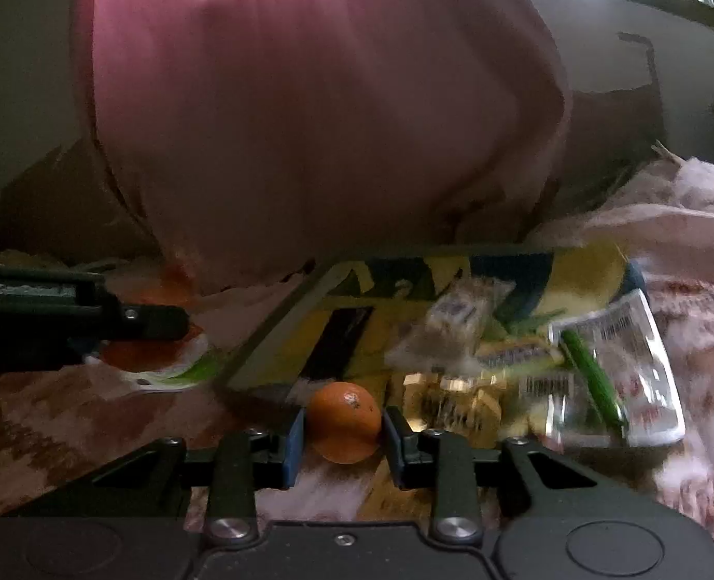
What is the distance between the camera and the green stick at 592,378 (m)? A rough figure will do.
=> 0.21 meters, roughly.
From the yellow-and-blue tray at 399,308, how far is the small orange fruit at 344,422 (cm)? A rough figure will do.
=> Just about 29 centimeters.
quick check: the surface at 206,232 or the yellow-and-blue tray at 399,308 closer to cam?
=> the yellow-and-blue tray at 399,308
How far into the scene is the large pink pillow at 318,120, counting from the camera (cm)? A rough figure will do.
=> The large pink pillow at 318,120 sits about 58 centimeters away.
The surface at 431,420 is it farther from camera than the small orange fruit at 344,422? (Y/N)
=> Y.
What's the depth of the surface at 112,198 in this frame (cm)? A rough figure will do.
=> I'd say 59 centimeters.
